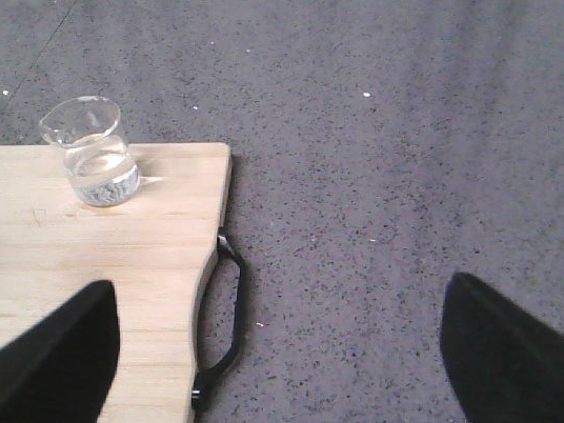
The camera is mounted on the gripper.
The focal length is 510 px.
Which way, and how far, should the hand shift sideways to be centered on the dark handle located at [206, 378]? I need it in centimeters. Something like 4 cm left.
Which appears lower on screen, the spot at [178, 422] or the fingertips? In the picture, the spot at [178, 422] appears lower than the fingertips.
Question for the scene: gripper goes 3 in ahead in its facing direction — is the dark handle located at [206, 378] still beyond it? Yep.
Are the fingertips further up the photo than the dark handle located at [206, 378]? Yep.
